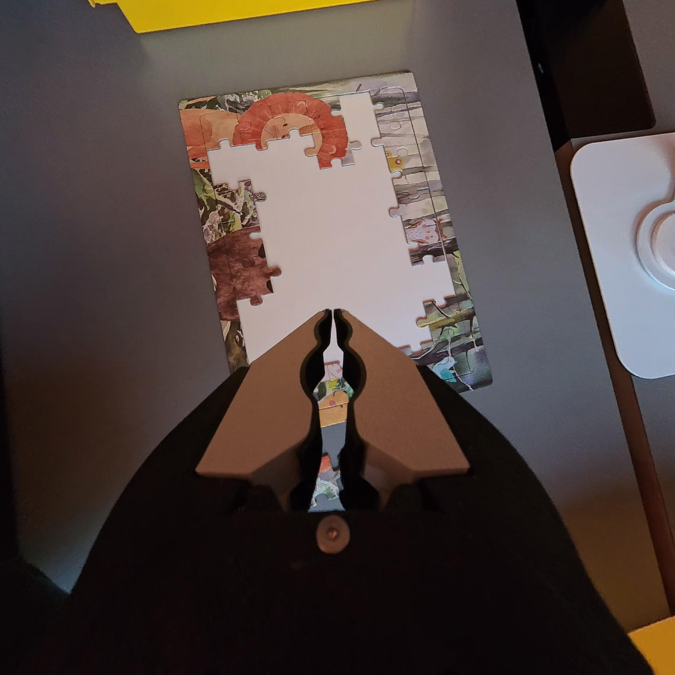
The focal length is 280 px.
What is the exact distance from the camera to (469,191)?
0.26m

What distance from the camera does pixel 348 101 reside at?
0.849ft

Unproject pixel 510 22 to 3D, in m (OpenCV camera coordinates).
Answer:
(0.171, -0.310, 0.279)

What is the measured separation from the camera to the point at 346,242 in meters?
0.25

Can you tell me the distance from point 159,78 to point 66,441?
31.2 cm

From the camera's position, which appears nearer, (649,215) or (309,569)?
(309,569)

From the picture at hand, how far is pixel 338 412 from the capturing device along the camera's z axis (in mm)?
234

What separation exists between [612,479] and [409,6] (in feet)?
1.56

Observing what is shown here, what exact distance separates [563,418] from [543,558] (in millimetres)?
257

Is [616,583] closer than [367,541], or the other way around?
[367,541]

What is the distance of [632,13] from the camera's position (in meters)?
0.29

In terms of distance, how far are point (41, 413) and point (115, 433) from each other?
0.06 m

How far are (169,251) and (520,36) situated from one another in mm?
393

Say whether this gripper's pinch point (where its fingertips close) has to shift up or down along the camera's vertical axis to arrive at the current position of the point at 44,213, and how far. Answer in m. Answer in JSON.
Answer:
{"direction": "up", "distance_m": 0.088}

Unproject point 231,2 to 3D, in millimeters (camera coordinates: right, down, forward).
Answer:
(-91, -287, 242)

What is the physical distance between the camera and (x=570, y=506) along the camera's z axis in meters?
0.24

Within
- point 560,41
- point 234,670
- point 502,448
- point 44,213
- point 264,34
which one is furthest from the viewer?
point 560,41

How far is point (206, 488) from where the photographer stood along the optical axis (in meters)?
0.06

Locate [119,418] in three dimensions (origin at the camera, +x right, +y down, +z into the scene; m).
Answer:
(-0.170, 0.064, 0.222)

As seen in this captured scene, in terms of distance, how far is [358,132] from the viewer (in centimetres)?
25.7

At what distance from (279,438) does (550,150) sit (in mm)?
357

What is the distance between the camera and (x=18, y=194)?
0.756 feet

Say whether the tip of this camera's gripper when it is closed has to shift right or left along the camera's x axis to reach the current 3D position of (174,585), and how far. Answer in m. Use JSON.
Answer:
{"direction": "left", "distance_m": 0.024}

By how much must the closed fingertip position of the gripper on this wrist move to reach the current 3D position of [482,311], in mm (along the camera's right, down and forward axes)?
(131, -10, 98)

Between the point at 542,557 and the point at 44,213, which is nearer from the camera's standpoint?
the point at 542,557

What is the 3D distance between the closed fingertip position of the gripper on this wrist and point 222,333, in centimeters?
12.3

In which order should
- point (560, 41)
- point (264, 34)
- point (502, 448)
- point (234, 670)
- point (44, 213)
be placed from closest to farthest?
1. point (234, 670)
2. point (502, 448)
3. point (44, 213)
4. point (264, 34)
5. point (560, 41)
